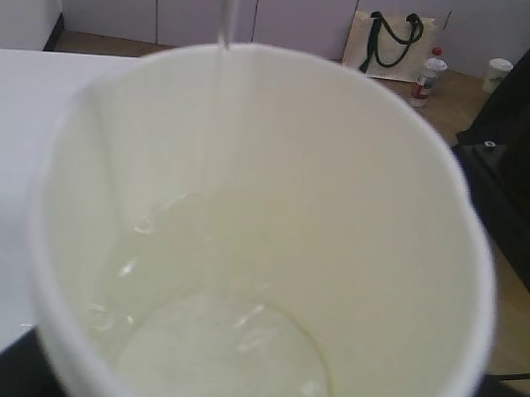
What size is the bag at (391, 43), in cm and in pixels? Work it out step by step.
True size ~ 33.2 cm
Endpoints: (350, 33), (429, 54)
Size in the image = sqrt((429 - 350)**2 + (54 - 33)**2) = 82 px
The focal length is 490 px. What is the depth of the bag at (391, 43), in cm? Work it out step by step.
Distance from the camera = focal length * true size / size in the image = 490 * 33.2 / 82 = 198.4 cm
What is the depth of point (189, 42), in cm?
186.7
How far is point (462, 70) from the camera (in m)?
2.114
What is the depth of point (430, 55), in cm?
197.9
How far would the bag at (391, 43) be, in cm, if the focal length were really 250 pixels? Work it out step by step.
Distance from the camera = focal length * true size / size in the image = 250 * 33.2 / 82 = 101.2 cm
